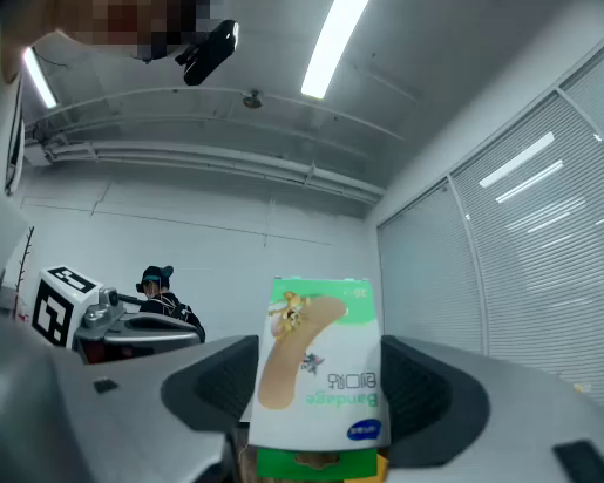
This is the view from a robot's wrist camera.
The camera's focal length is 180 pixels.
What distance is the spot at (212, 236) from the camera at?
Roughly 1.839 m.
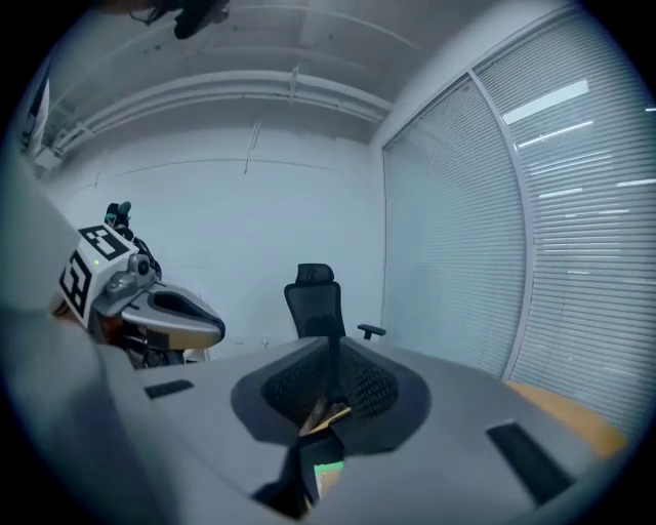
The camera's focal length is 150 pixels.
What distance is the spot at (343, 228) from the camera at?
Roughly 1.487 m.
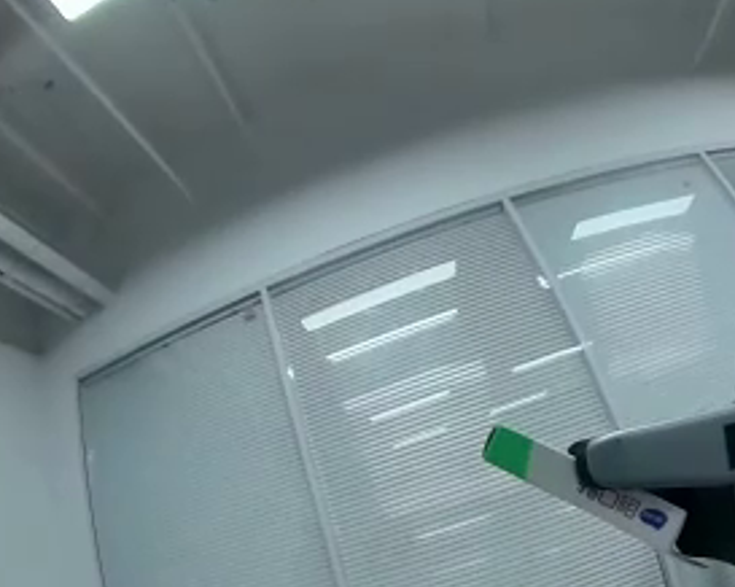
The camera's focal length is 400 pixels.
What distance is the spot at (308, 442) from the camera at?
Roughly 1.348 m.
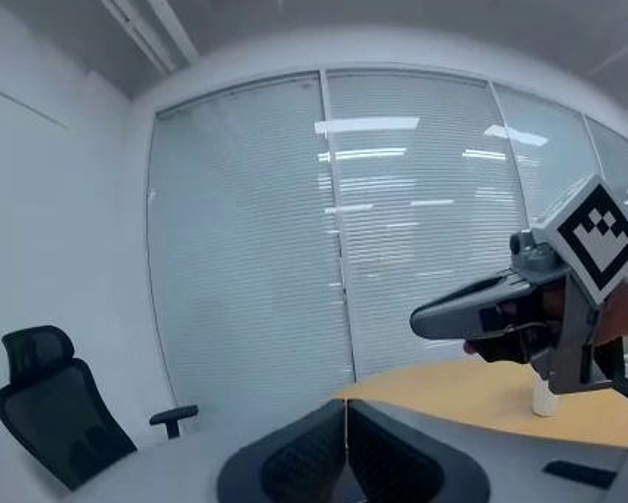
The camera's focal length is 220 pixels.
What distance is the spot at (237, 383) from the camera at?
Roughly 1.013 m.
